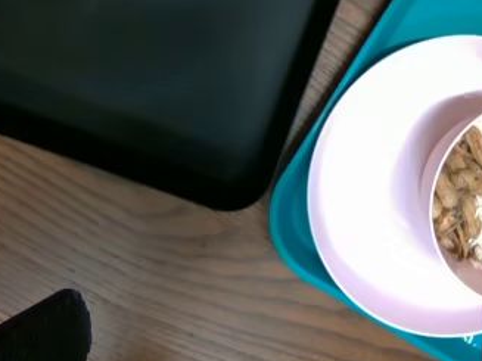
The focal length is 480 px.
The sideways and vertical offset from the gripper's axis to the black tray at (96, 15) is 112 mm left and 19 mm up.
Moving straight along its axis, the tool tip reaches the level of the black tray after 213 mm.
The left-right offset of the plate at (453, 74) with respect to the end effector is 100 mm right.
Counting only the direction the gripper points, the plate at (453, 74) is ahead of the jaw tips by 210 mm.
